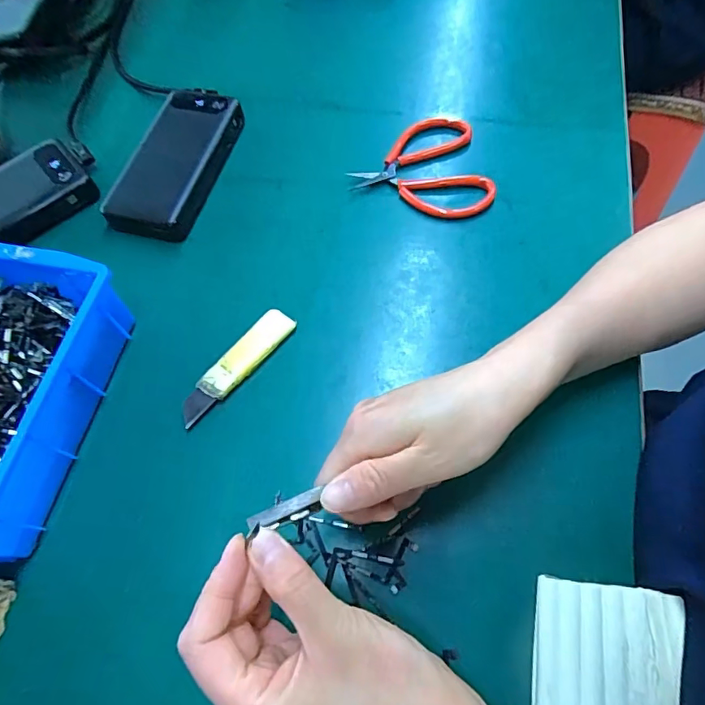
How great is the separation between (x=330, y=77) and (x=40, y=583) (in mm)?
520

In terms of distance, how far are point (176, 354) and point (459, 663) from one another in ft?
0.93

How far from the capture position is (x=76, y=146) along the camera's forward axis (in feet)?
1.52

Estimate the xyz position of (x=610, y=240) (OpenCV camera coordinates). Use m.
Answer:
(0.204, -0.089, 0.392)

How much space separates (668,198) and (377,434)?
976 millimetres

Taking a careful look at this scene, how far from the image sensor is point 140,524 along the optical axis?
12.82 inches

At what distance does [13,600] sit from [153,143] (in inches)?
14.49

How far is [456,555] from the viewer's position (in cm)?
30.6

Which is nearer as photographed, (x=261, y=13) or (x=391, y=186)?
(x=391, y=186)

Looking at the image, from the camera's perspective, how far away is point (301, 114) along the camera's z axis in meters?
0.49

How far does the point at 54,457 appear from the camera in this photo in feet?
1.05

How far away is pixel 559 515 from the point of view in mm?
310

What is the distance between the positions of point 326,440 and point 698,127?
3.113ft

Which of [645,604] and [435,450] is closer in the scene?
[435,450]

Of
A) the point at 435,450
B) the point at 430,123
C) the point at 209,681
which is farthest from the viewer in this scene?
the point at 430,123

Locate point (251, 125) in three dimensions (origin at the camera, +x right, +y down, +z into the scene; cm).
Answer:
(-9.9, -22.3, 48.6)

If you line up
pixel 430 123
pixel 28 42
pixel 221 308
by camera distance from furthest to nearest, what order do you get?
pixel 28 42 > pixel 430 123 > pixel 221 308

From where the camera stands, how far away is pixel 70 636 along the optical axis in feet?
0.98

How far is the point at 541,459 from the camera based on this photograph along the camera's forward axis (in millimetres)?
324

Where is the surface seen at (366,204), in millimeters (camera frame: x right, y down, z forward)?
(13, -130, 435)

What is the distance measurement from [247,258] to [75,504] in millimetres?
225

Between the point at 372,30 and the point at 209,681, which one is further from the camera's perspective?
the point at 372,30

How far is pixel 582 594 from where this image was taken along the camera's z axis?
0.922 feet
